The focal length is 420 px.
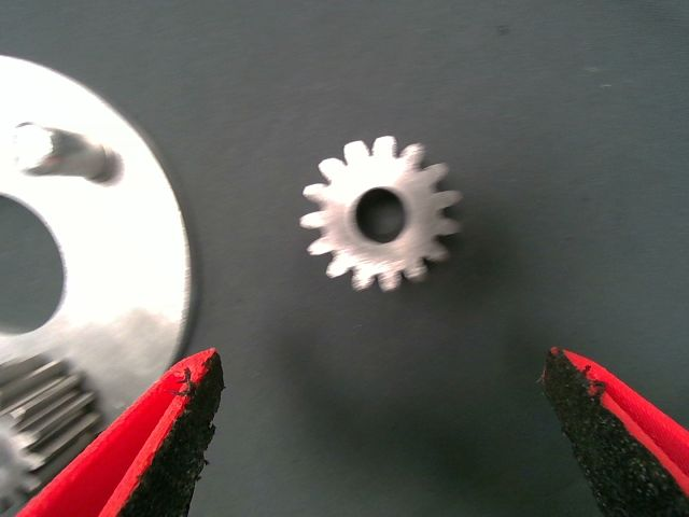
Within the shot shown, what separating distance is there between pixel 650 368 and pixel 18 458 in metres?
0.203

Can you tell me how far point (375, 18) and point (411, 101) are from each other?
0.090ft

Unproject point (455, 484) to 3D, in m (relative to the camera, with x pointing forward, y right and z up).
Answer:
(0.150, 0.039, -0.079)

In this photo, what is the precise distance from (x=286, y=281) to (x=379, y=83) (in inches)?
2.80

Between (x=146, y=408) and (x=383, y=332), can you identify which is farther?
(x=383, y=332)

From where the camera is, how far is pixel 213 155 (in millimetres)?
138

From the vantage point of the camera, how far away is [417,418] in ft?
0.482

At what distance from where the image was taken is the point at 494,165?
0.428ft

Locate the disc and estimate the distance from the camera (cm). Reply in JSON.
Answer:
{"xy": [130, 291], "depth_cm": 14.2}

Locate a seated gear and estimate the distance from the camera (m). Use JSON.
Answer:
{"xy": [44, 414], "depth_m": 0.133}

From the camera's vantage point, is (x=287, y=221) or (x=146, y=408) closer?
(x=146, y=408)

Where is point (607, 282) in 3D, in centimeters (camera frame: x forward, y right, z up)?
(13.4, 8.4, -0.5)

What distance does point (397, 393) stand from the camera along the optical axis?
0.479ft

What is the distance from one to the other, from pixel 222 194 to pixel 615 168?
0.414 ft

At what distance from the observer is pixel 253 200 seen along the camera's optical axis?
13.9 centimetres

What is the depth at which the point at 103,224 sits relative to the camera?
5.44 inches

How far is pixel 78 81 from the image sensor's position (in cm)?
13.8

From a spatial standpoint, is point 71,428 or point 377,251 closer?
point 377,251

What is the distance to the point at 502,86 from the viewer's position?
0.416 feet
